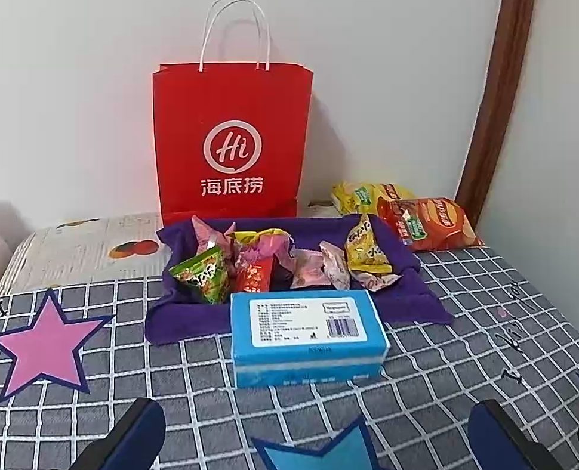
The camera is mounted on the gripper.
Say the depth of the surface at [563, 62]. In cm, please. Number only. 53.9
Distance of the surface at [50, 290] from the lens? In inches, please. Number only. 17.2
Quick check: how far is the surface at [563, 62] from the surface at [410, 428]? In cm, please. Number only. 75.2
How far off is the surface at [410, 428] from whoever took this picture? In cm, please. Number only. 31.3
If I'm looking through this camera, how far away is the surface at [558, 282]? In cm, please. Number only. 62.2
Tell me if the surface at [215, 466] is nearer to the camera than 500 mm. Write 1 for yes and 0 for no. 1
